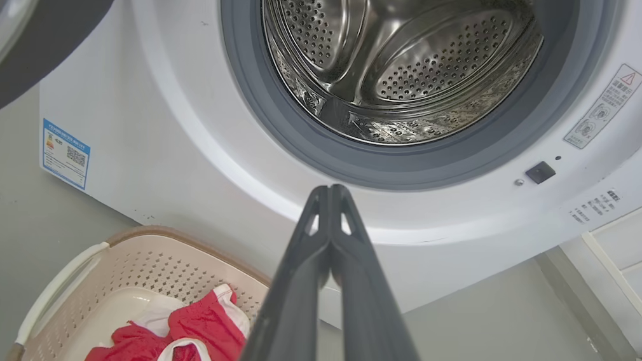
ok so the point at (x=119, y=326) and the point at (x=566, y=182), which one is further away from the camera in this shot the point at (x=119, y=326)
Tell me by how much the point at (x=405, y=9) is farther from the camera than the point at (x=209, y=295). 158 mm
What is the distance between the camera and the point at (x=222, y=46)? 314 mm
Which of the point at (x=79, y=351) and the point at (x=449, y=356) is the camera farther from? the point at (x=449, y=356)
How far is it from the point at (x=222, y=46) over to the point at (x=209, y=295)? 327 mm
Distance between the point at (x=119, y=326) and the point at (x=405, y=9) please 720 mm
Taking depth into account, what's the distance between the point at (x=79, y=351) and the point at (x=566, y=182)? 614 mm
